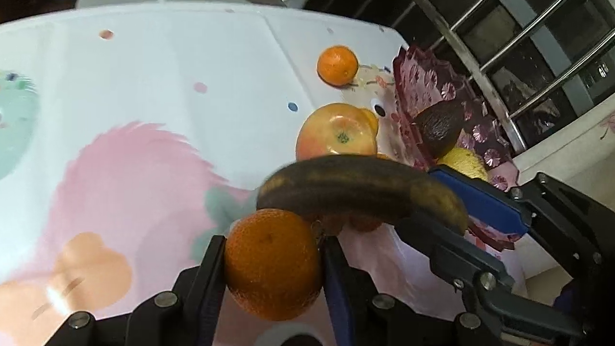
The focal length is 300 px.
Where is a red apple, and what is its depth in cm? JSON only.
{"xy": [337, 127], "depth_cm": 21.9}
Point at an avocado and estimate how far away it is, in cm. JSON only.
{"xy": [441, 123], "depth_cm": 28.6}
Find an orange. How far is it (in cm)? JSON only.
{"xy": [272, 273], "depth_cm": 9.8}
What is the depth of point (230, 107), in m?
0.253
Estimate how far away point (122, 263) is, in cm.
16.6
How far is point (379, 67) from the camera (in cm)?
39.7
